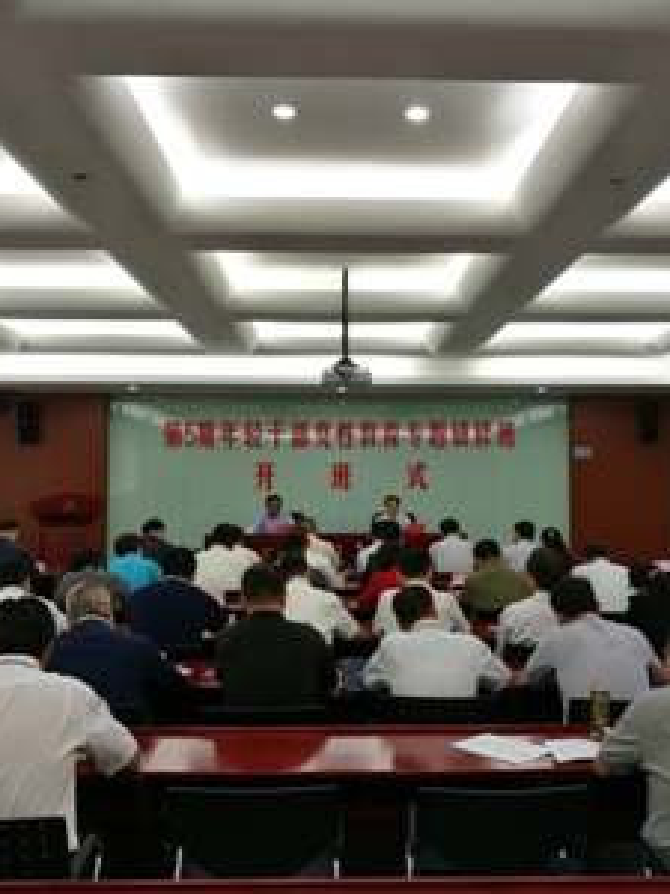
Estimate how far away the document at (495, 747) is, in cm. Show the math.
Edge pixels: (452, 745), (549, 754)
Real size ≈ 31.5 cm
Size in pixels = √((549 - 452)² + (754 - 745)²) = 97 px
Focal length ≈ 930 px
Distance from the camera = focal length · real size / size in pixels = 930 · 31.5 / 97 = 302.0 cm
